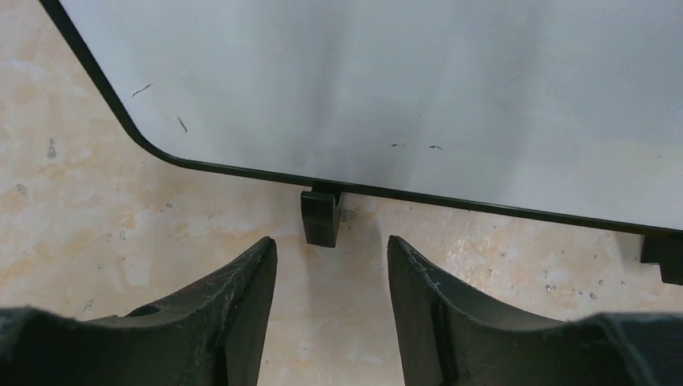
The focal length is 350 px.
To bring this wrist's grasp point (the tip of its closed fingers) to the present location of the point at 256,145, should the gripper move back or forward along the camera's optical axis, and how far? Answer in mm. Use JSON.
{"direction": "back", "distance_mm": 18}

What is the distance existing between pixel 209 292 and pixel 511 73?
95 millimetres

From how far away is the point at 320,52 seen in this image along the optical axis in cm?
9.5

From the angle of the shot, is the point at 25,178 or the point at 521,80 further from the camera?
the point at 25,178

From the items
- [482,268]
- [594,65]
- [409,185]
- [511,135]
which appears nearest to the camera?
[594,65]

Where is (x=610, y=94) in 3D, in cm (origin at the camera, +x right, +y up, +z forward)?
(7.1, 2.7, 9.1)

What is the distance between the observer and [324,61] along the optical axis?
97mm

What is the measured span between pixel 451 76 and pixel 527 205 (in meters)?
0.068

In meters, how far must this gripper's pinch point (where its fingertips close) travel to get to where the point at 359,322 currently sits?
0.047

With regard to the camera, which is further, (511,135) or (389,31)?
(511,135)

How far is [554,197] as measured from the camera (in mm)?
128

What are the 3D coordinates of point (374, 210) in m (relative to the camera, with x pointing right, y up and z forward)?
(0.016, -0.007, 0.169)

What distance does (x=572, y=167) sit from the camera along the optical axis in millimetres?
114

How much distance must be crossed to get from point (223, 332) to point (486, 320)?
0.054 meters

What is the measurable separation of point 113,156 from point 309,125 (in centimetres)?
11.8

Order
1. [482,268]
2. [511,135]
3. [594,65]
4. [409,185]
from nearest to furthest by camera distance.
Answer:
[594,65] < [511,135] < [409,185] < [482,268]

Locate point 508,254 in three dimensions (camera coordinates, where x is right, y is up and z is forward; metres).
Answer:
(0.080, -0.028, 0.166)

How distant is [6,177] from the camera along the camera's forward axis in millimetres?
176

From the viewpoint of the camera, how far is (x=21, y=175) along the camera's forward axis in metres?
0.176

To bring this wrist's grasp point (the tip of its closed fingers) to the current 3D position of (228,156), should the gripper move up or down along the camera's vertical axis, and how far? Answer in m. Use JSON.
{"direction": "up", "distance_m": 0.036}

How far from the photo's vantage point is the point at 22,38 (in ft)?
0.581

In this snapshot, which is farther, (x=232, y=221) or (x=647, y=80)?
(x=232, y=221)

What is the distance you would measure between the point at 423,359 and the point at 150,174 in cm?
15.3

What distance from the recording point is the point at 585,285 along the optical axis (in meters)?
0.164

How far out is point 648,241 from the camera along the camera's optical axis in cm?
16.0

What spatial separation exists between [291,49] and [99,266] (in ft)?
0.502

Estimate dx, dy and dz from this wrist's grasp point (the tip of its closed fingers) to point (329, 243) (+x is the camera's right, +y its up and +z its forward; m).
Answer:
(-0.002, 0.000, 0.001)
